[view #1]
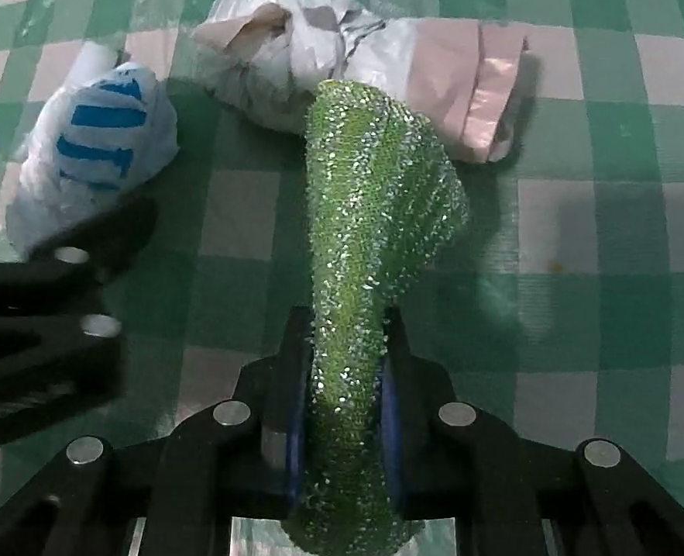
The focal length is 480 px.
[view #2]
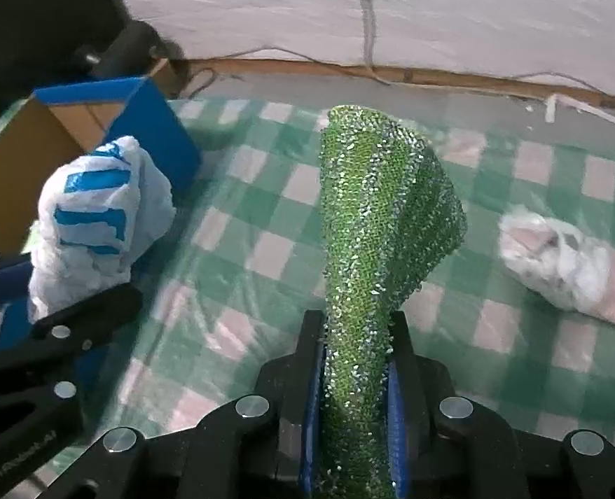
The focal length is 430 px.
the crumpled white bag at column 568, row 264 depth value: 24.3 cm.
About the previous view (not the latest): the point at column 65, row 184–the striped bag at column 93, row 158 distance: 1.4 cm.
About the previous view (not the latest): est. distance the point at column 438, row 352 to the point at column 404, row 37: 10.5 cm.
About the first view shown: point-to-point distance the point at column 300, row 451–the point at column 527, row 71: 16.4 cm.
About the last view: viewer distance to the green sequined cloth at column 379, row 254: 9.9 cm.
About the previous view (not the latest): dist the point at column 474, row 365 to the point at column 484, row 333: 1.2 cm.
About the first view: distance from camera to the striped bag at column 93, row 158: 15.1 cm.
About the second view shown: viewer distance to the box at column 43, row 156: 45.4 cm.
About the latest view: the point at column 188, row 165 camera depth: 40.4 cm.
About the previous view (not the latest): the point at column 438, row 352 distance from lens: 16.0 cm.
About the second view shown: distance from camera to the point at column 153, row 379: 30.1 cm.
